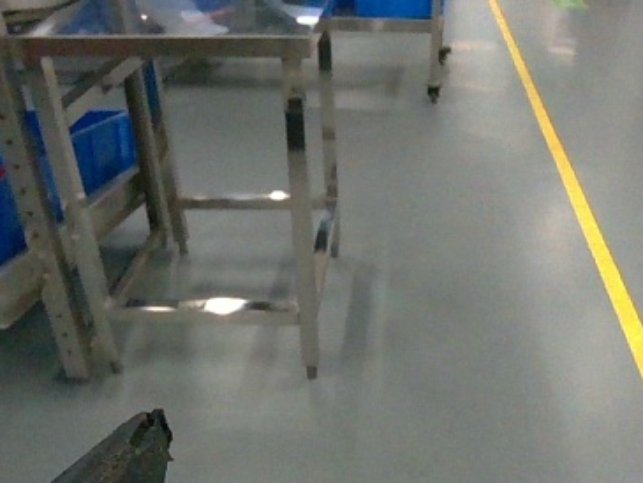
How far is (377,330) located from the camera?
5.939ft

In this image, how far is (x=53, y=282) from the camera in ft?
5.019

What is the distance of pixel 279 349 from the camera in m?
1.761

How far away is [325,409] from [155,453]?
1.500m

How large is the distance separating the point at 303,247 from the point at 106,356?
0.567m

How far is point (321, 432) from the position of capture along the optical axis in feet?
4.893

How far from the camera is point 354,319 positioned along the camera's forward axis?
1.857 metres

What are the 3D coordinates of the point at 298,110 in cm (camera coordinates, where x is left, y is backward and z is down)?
(4.0, -131.4, -23.8)

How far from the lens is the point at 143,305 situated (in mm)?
1616

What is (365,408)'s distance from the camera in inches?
60.90

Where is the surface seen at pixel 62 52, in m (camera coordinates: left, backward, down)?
(0.456, -1.313, -0.334)

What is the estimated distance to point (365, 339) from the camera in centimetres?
178.1

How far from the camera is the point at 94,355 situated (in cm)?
169.6

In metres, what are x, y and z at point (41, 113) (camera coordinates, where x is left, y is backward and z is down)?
(0.519, -1.378, -0.236)
